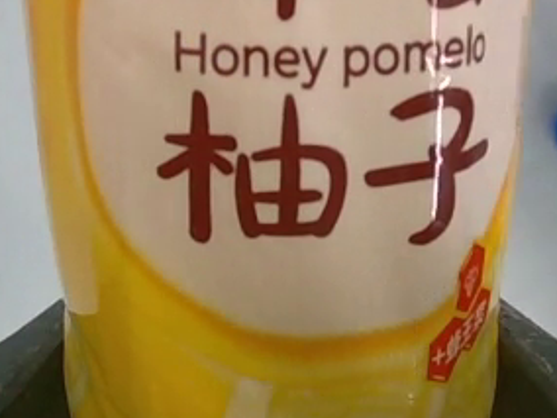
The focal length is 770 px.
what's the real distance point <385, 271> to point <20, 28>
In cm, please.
29.3 centimetres
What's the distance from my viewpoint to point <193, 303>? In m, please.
0.078 metres
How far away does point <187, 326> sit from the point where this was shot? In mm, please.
79 millimetres
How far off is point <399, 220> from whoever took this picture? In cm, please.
7.6 centimetres
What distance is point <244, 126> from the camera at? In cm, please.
7.3 centimetres
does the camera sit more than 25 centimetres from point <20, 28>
Yes
